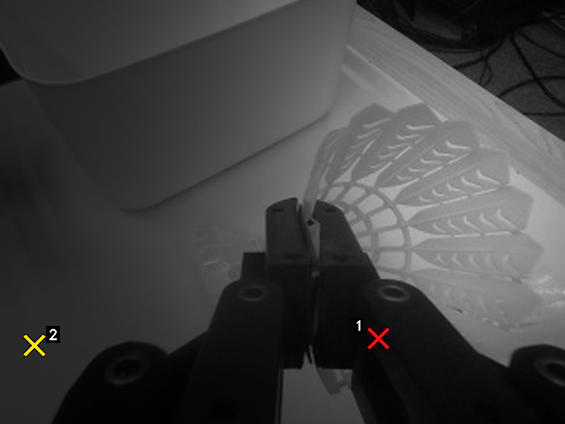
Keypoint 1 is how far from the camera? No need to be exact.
0.07 meters.

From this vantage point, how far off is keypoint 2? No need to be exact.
0.27 meters.

